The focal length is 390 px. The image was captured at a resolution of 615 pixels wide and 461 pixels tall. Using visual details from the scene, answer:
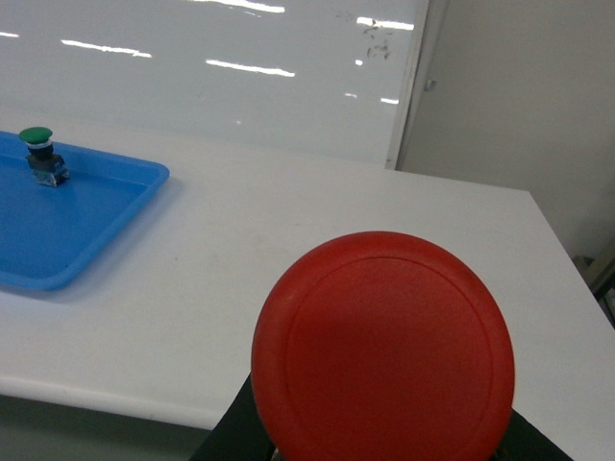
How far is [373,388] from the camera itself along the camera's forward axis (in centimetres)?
6.3

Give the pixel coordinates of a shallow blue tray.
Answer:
[106,211]

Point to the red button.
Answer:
[383,351]

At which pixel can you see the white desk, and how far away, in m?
[288,240], 0.515 m

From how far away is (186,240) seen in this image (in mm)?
489

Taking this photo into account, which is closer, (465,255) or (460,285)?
(460,285)

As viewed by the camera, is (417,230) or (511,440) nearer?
(511,440)

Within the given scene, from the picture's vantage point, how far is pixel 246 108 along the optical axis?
0.686m

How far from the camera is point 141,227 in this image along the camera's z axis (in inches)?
19.55

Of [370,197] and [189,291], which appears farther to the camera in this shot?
[370,197]

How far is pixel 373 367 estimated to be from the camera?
0.207 ft

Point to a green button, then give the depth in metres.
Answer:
[40, 154], 0.500 metres

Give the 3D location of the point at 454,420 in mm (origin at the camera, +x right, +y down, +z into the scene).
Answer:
(22, 28, 61)

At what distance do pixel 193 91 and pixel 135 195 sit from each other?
9.65 inches

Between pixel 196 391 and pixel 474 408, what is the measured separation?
0.326m

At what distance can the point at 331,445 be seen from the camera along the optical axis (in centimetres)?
6.0

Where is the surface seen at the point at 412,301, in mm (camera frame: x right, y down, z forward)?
(16, 10, 64)

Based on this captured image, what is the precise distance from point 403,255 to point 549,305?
51.0 centimetres

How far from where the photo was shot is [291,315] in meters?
0.064

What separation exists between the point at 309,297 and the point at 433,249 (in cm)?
2.3

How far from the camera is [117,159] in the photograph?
1.817ft
